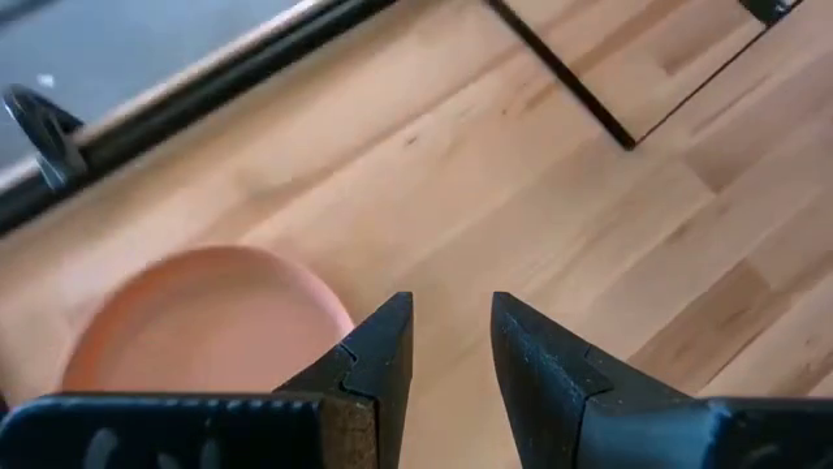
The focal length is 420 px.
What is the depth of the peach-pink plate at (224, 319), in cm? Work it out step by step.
Real span ≈ 16.1 cm
Edges: (93, 319), (349, 319)
Apparent span = 349 − 93 = 256 px
Depth = focal length × real span ÷ apparent span = 420 × 16.1 ÷ 256 = 26.4 cm
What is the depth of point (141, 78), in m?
1.196
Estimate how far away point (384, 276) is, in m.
0.292
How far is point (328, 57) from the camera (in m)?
0.330
